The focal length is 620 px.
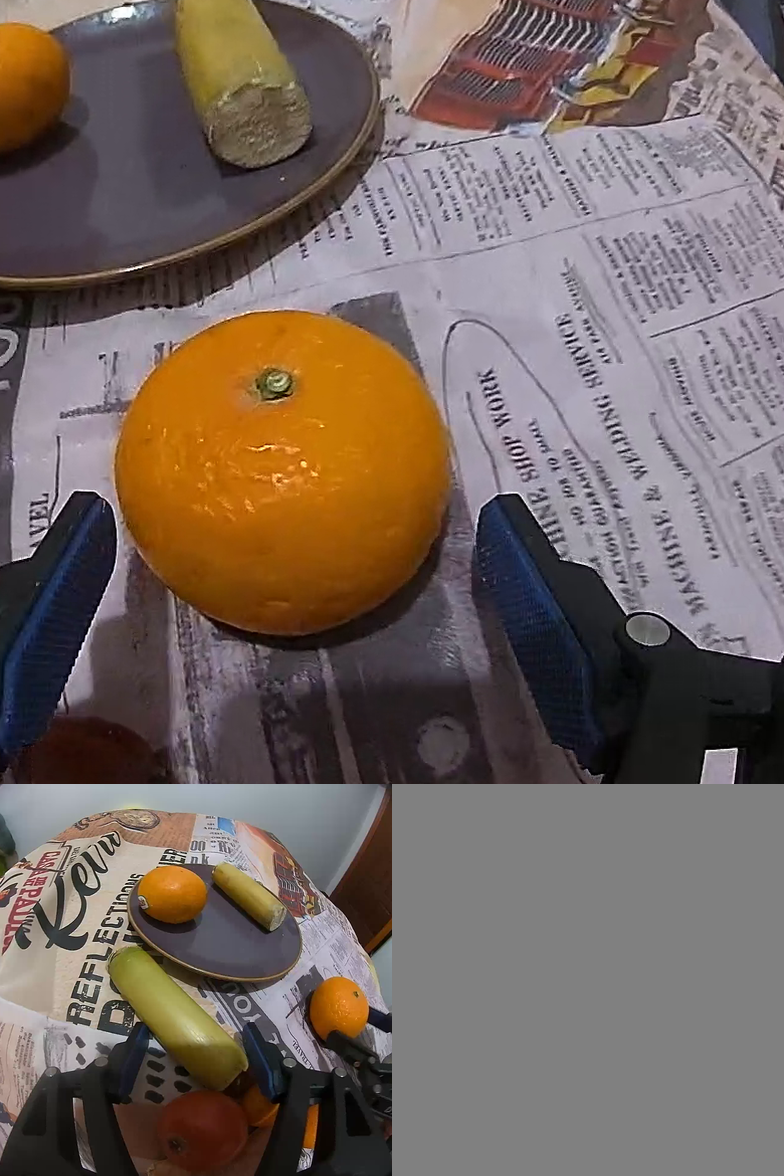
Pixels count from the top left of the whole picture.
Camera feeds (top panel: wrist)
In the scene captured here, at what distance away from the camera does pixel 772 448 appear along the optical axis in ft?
0.52

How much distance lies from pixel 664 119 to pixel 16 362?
262 mm

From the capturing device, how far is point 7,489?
13.2cm

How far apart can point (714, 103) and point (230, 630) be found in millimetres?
288

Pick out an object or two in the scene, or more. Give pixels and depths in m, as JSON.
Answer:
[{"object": "loose orange", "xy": [280, 484], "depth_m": 0.099}, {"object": "plate", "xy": [107, 209], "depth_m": 0.184}]

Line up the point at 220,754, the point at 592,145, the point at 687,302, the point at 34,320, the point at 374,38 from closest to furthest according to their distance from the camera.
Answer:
the point at 220,754 < the point at 34,320 < the point at 687,302 < the point at 592,145 < the point at 374,38

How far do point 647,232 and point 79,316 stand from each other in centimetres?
18.5

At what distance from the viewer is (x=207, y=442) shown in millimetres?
101

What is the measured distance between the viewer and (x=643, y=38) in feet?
0.90

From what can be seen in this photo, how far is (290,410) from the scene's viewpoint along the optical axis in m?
0.10

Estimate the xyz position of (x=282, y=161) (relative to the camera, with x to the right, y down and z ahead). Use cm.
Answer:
(-3.5, -7.6, 19.4)

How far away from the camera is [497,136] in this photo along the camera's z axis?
21.4cm

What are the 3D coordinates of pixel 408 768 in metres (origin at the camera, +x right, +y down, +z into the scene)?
(0.006, 0.080, 0.115)

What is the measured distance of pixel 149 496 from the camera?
10.2 centimetres

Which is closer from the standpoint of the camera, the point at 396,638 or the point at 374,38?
the point at 396,638

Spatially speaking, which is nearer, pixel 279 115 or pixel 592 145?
pixel 279 115

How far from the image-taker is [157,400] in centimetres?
10.9

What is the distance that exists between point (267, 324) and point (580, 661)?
8.2 centimetres
